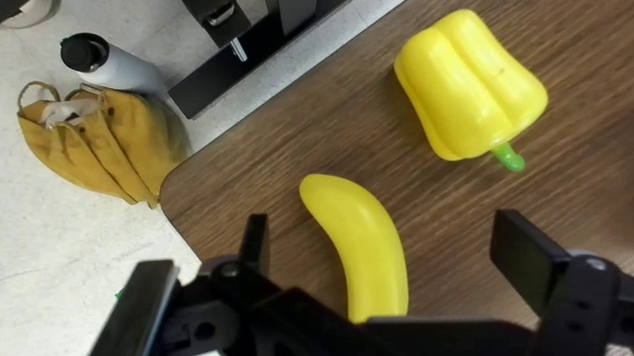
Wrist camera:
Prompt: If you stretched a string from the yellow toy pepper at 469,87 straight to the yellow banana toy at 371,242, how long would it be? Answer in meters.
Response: around 0.079 m

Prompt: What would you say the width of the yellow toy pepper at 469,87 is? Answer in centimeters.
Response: around 5.8 cm

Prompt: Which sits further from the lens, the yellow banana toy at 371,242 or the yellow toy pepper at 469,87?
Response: the yellow banana toy

